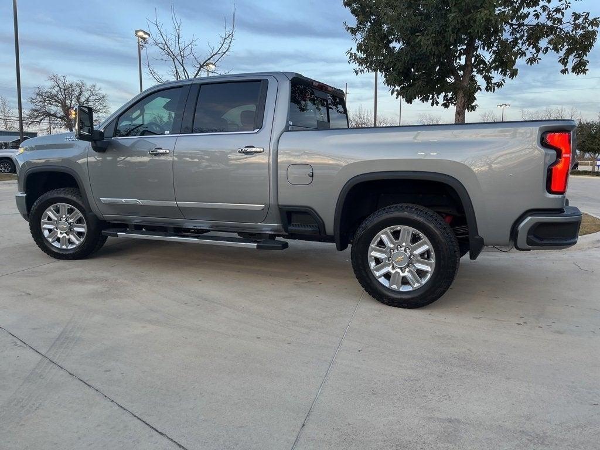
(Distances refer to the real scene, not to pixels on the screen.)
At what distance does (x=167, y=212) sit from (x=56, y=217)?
5.16ft

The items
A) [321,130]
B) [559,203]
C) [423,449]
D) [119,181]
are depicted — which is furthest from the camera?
[119,181]

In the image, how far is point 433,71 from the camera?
305 inches

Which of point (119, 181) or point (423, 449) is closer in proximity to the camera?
point (423, 449)

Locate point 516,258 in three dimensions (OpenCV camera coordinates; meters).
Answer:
(2.77, 0.43, 6.33)

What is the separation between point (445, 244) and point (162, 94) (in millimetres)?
3399

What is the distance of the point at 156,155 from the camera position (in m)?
5.16

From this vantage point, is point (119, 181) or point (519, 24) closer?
point (119, 181)

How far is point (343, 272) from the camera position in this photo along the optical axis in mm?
5582

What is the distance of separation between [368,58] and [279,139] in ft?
14.0

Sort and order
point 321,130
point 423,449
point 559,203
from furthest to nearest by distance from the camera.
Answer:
1. point 321,130
2. point 559,203
3. point 423,449

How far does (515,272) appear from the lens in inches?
222

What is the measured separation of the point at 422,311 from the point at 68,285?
3.42 m

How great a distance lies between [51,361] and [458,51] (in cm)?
703

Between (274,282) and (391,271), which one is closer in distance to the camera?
(391,271)

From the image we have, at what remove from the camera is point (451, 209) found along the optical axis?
442cm

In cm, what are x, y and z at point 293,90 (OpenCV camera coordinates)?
(-7, -135, 496)

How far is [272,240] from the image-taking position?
4.90m

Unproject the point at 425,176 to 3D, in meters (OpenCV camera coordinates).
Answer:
(1.01, -0.40, 4.01)

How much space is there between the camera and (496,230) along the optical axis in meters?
3.93

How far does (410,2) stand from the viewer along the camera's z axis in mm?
7219

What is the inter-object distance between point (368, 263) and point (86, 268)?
3297 millimetres

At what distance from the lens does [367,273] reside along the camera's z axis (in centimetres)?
432
